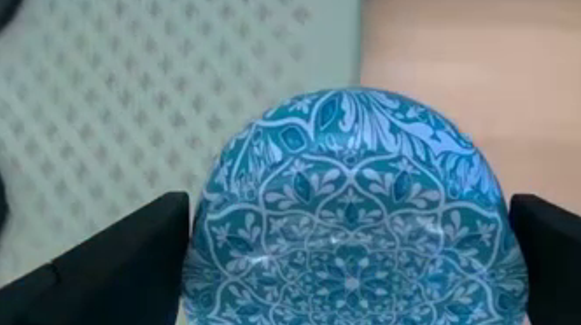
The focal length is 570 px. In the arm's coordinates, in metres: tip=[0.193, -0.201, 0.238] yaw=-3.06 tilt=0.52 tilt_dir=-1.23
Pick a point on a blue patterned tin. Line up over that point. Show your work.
Blue patterned tin: at (354, 247)
Spot straight below the gripper: (357, 218)
Offset right in the picture ≈ 0.001 m
Offset up in the picture ≈ -0.004 m
Picture right, in the arm's axes = (cos(yaw), sin(yaw)) = (cos(-3.06), sin(-3.06)) = (-0.997, -0.082)
Picture up, in the arm's axes = (-sin(yaw), cos(yaw)) = (0.082, -0.997)
Move = offset right × picture right + offset up × picture up = 0.001 × (-0.997, -0.082) + (-0.004) × (0.082, -0.997) = (-0.001, 0.004) m
Goal = tip + move = (0.193, -0.201) + (-0.001, 0.004) = (0.192, -0.197) m
Distance to move = √((-0.001)² + 0.004²) = 0.004 m
Lined up already (within 0.02 m)? 0.004 < 0.02, so yes
